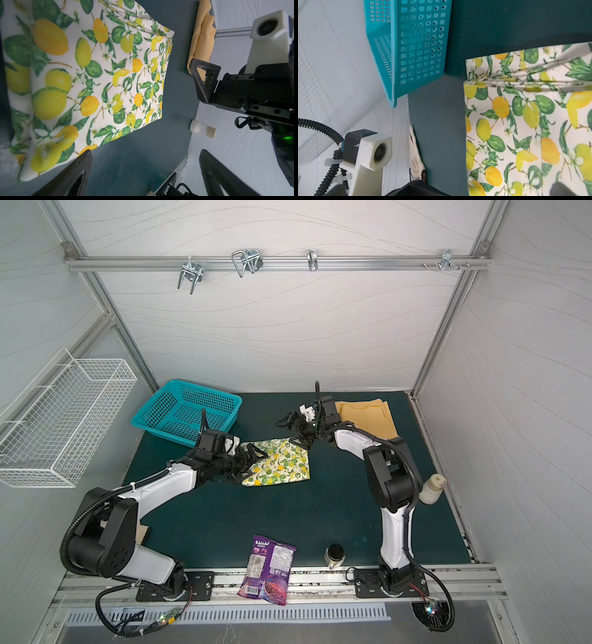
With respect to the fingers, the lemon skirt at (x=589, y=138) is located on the right.
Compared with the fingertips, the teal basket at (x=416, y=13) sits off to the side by 1.5 inches left.
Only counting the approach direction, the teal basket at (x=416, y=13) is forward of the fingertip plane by 9.2 inches.
